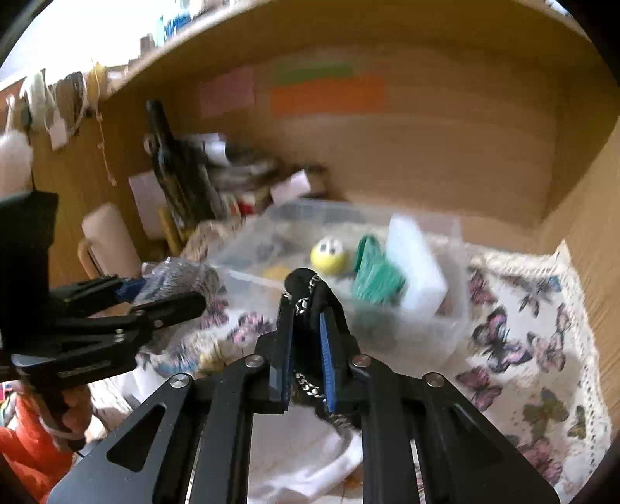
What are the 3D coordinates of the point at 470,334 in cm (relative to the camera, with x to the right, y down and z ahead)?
(17.9, 8.3, 20.3)

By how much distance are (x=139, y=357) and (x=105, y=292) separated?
12.2 centimetres

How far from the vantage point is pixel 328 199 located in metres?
0.446

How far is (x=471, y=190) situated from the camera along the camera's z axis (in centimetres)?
31.9

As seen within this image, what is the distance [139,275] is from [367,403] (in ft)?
1.548

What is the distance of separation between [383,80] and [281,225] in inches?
11.34

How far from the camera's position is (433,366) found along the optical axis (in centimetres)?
19.0

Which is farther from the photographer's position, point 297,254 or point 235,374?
point 297,254

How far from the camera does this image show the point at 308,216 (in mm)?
354

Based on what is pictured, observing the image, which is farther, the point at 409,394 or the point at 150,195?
the point at 150,195

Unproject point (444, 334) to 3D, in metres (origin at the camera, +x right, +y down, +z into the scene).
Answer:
(0.111, 0.061, 0.158)

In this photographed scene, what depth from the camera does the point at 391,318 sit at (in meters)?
0.174

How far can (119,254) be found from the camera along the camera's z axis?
338mm

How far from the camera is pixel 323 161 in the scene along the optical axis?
1.336 feet

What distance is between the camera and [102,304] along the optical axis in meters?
0.139

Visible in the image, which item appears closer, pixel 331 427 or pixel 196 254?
pixel 331 427

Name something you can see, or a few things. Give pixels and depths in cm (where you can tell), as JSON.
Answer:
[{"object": "clear plastic box", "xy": [446, 310]}, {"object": "yellow ball", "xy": [329, 256], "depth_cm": 29.1}, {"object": "chain", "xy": [314, 295]}, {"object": "white block", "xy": [417, 264], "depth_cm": 19.2}]

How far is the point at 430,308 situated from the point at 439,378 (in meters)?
0.121
